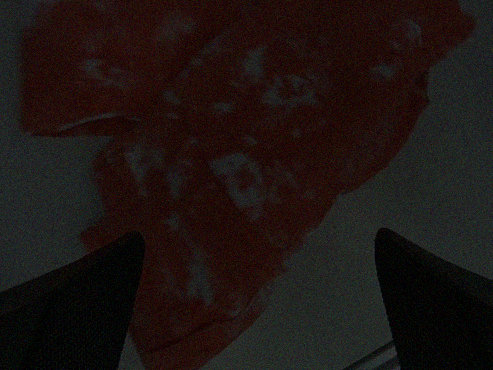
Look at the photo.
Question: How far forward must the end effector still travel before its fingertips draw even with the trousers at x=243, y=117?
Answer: ~13.0 centimetres

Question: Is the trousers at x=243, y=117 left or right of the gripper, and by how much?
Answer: 0.9 centimetres left

